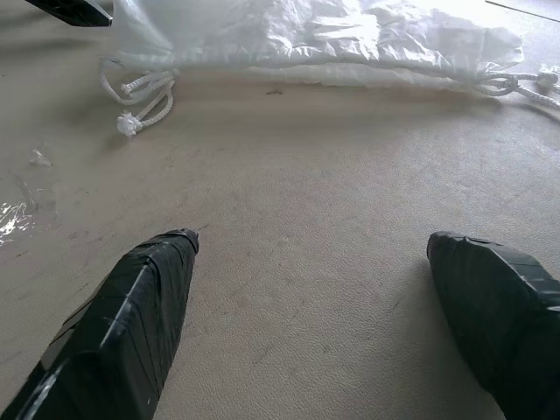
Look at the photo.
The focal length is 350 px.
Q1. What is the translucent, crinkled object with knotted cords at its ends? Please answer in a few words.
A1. A plastic drawstring bag

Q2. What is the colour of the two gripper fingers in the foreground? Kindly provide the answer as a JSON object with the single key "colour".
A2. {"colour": "black"}

Q3. Could you estimate how far the surface at 31,110 is from the camera (millimetres)?
A3. 172 mm

Q4. Which has the larger depth value, the surface at 429,170 or the surface at 116,250?
A4. the surface at 429,170

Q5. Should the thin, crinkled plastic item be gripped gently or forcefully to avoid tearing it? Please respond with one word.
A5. Gently

